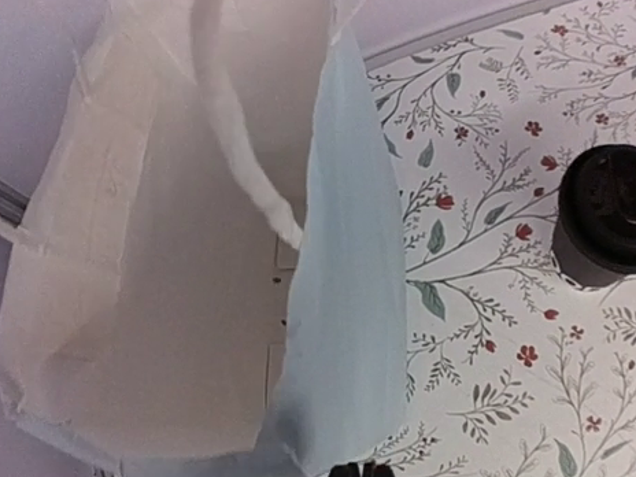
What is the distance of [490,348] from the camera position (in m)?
0.34

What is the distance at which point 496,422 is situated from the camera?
1.056ft

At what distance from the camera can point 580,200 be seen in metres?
0.25

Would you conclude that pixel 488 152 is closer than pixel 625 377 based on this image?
No

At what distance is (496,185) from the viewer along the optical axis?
39.0cm

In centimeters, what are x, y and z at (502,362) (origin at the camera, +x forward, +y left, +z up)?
(33.7, -14.3, -9.7)

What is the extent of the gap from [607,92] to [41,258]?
48.8cm

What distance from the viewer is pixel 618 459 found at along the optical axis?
0.926 ft

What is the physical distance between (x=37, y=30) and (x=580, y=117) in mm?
504

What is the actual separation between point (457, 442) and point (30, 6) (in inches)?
19.31

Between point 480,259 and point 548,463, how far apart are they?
17.7 cm

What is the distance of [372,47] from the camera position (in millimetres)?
477

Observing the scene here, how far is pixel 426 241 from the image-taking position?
0.39 meters

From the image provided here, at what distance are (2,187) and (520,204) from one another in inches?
21.37

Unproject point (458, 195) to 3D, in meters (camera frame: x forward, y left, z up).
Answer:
(0.397, -0.123, 0.038)

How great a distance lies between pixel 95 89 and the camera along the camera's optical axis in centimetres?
19.9

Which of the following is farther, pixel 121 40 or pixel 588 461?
pixel 588 461

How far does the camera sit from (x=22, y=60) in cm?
34.6

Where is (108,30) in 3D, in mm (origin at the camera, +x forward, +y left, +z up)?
(209, 109, 106)

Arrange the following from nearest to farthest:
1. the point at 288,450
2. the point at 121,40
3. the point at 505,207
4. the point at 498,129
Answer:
the point at 288,450
the point at 121,40
the point at 505,207
the point at 498,129

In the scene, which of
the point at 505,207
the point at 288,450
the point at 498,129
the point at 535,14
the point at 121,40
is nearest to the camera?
the point at 288,450

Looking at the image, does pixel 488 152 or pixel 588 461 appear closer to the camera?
pixel 588 461
